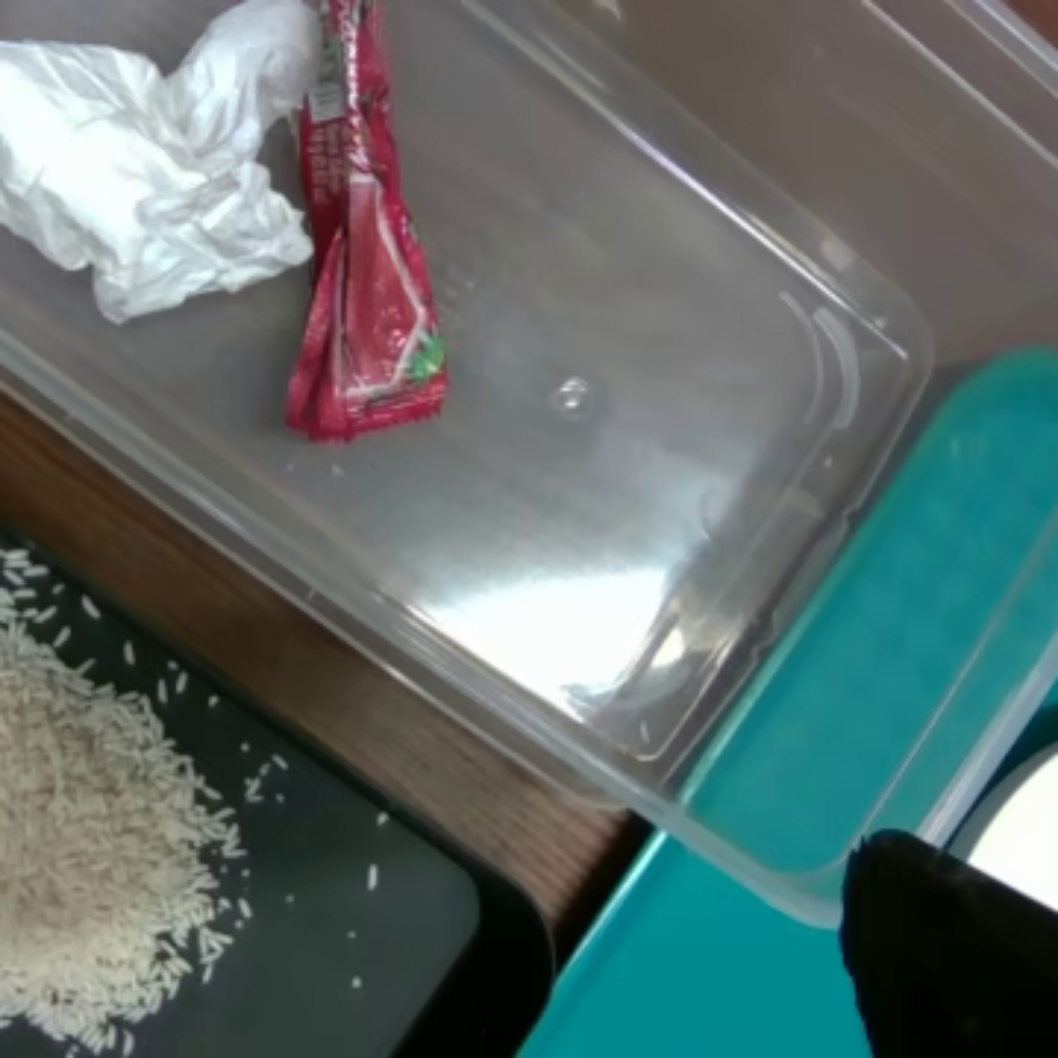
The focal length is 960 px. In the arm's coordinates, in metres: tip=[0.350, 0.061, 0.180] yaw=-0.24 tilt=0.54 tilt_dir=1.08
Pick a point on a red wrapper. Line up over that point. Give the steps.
Red wrapper: at (368, 386)
Going straight down, the gripper lands at: (293, 690)
Gap right in the picture ≈ 0.016 m
Gap up in the picture ≈ 0.082 m
Picture right, in the arm's axes = (cos(yaw), sin(yaw)) = (cos(-0.24), sin(-0.24)) = (0.971, -0.238)
Picture up, in the arm's axes = (-sin(yaw), cos(yaw)) = (0.238, 0.971)
Move = gap right * picture right + gap up * picture up = 0.016 * (0.971, -0.238) + 0.082 * (0.238, 0.971) = (0.035, 0.076) m
Goal = tip + move = (0.350, 0.061) + (0.035, 0.076) = (0.385, 0.137) m
Length of the move = sqrt(0.035^2 + 0.076^2) = 0.084 m
Lined up already (within 0.02 m)? 0.084 >= 0.02, so no
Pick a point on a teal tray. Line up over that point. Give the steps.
Teal tray: at (700, 974)
Going straight down, the gripper lands at: (293, 690)
Gap right in the picture ≈ 0.125 m
Gap up in the picture ≈ -0.086 m
Picture right, in the arm's axes = (cos(yaw), sin(yaw)) = (cos(-0.24), sin(-0.24)) = (0.971, -0.238)
Picture up, in the arm's axes = (-sin(yaw), cos(yaw)) = (0.238, 0.971)
Move = gap right * picture right + gap up * picture up = 0.125 * (0.971, -0.238) + (-0.086) * (0.238, 0.971) = (0.101, -0.113) m
Goal = tip + move = (0.350, 0.061) + (0.101, -0.113) = (0.451, -0.052) m
Length of the move = sqrt(0.101^2 + (-0.113)^2) = 0.152 m
Lined up already (within 0.02 m)? 0.152 >= 0.02, so no
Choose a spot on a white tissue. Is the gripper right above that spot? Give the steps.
White tissue: at (101, 151)
Going straight down, the gripper lands at: (293, 690)
Gap right in the picture ≈ -0.050 m
Gap up in the picture ≈ 0.130 m
Picture right, in the arm's axes = (cos(yaw), sin(yaw)) = (cos(-0.24), sin(-0.24)) = (0.971, -0.238)
Picture up, in the arm's axes = (-sin(yaw), cos(yaw)) = (0.238, 0.971)
Move = gap right * picture right + gap up * picture up = -0.050 * (0.971, -0.238) + 0.130 * (0.238, 0.971) = (-0.018, 0.138) m
Goal = tip + move = (0.350, 0.061) + (-0.018, 0.138) = (0.332, 0.199) m
Length of the move = sqrt((-0.018)^2 + 0.138^2) = 0.139 m
Lined up (within 0.02 m)? 0.139 >= 0.02, so no
